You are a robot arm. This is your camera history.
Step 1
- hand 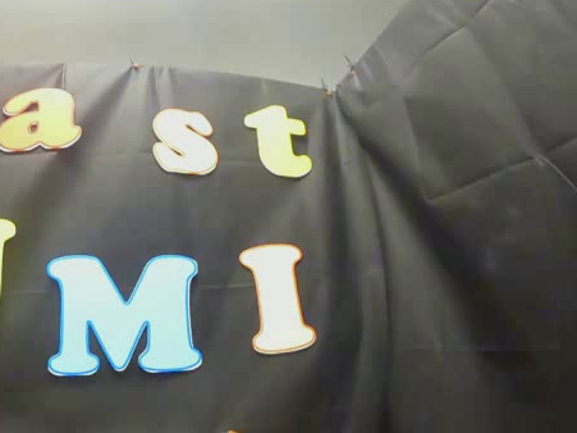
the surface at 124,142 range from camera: 0.994 m
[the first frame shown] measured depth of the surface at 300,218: 1.087 m
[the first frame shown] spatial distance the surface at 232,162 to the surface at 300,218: 0.239 m
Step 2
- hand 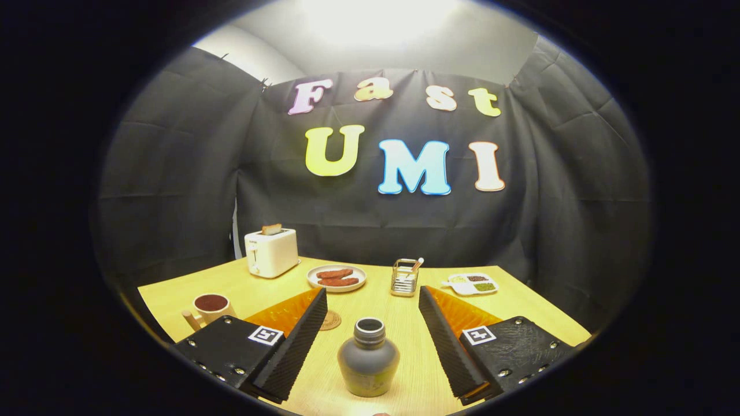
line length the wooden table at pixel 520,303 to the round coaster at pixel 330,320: 0.502 m
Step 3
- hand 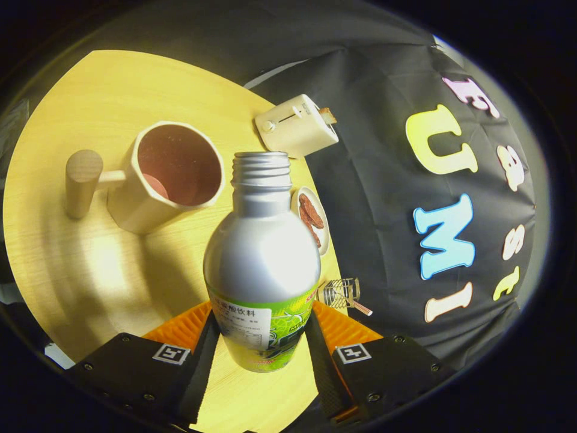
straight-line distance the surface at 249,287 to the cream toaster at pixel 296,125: 0.456 m
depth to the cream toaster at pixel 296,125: 0.431 m
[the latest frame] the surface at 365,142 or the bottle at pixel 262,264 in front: the bottle at pixel 262,264
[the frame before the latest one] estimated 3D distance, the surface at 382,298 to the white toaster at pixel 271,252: 0.411 m
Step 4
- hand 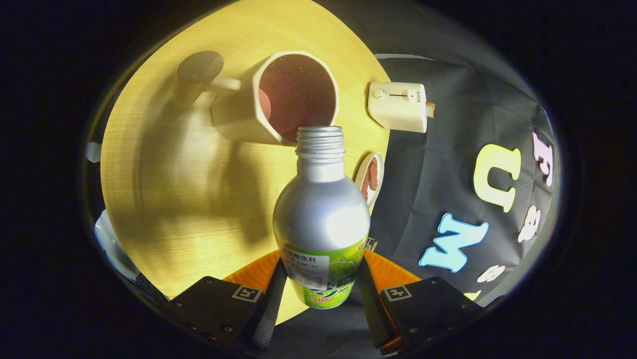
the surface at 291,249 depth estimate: 0.089 m
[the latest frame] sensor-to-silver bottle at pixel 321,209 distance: 0.082 m
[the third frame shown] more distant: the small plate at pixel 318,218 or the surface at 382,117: the surface at 382,117
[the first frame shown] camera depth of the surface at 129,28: 2.182 m
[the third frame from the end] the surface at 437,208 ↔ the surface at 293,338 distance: 0.819 m
